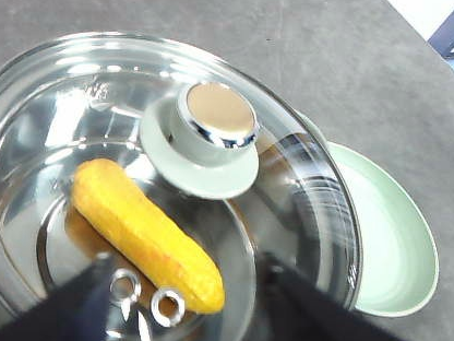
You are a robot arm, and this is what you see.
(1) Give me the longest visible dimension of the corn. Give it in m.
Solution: 0.134 m end to end.
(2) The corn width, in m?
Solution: Maybe 0.039 m.
